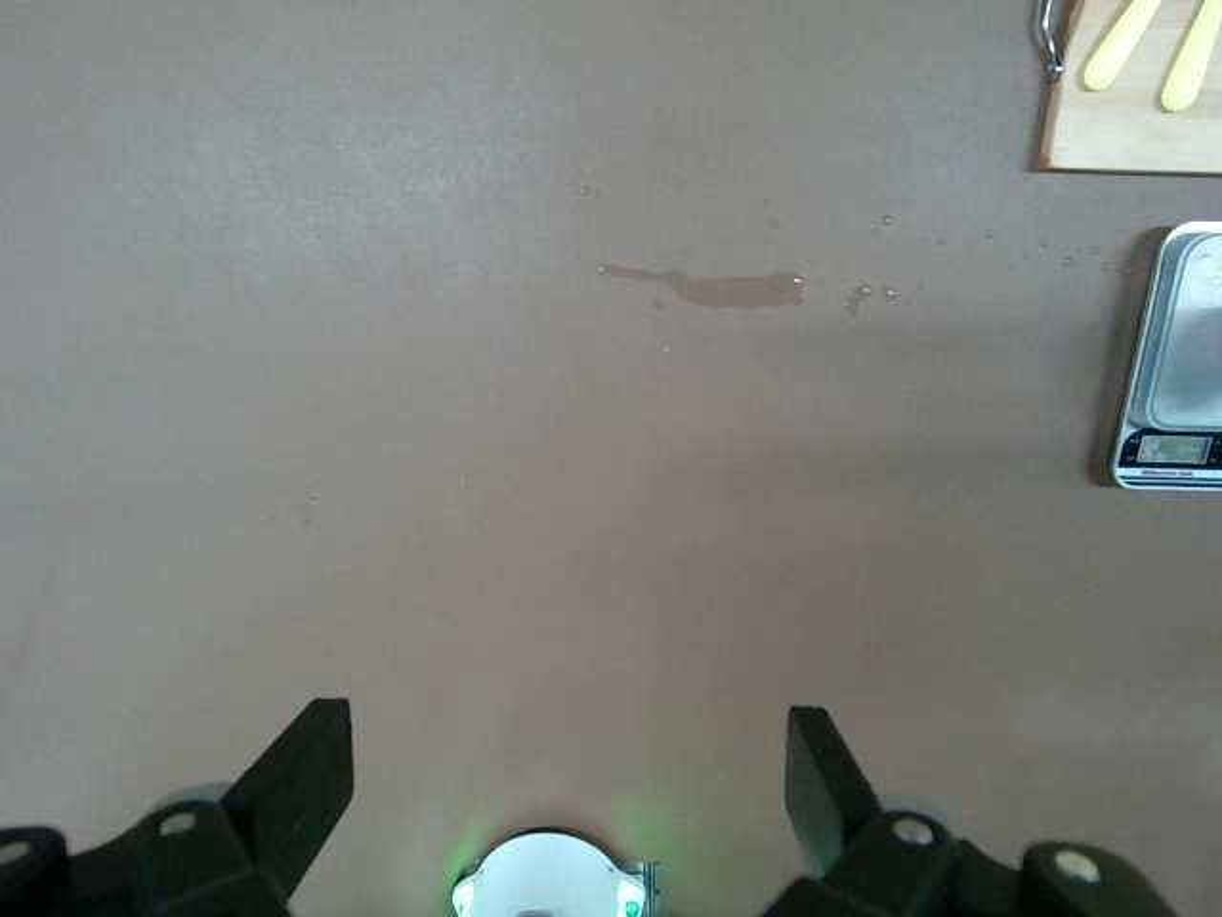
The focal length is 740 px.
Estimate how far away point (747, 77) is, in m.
0.526
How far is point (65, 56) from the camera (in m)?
0.525
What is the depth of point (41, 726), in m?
0.685
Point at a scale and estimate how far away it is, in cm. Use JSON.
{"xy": [1169, 440], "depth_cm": 57.4}
